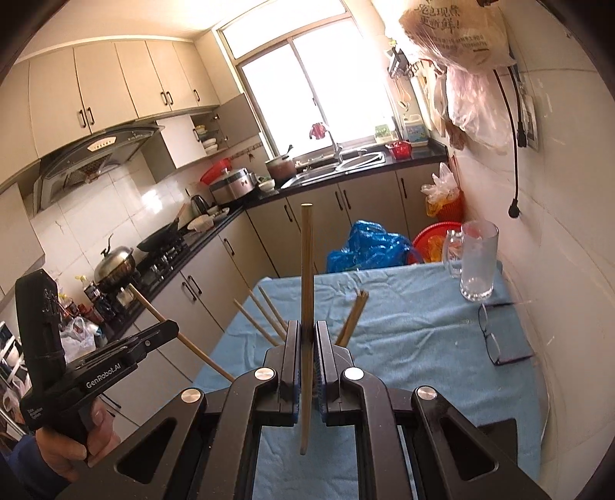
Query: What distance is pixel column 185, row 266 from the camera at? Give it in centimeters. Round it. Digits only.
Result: 116
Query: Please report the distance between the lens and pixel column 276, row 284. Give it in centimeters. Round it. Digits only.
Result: 72
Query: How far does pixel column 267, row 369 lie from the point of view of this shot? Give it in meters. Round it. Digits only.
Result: 0.08
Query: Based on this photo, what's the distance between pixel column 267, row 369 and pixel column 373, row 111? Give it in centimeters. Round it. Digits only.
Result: 200
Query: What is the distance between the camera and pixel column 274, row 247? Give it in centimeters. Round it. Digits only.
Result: 183
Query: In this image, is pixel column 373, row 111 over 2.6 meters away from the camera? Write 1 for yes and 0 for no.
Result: 0
